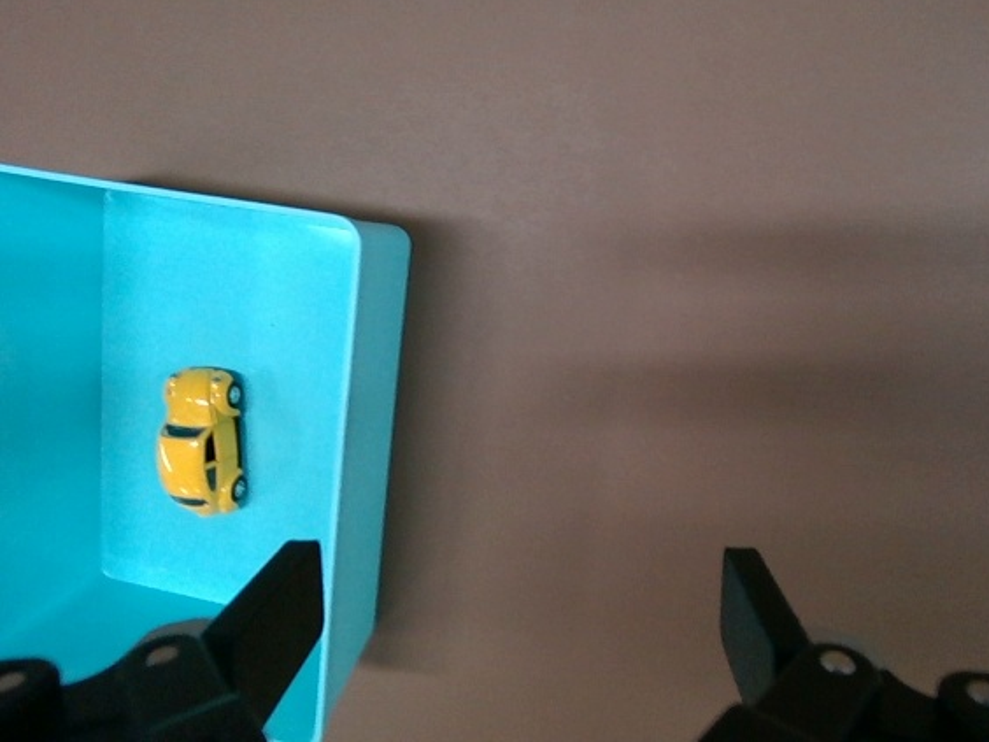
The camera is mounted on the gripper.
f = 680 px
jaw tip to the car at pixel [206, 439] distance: 37 centimeters
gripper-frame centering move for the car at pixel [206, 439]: left 23 centimeters, down 4 centimeters
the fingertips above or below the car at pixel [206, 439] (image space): below
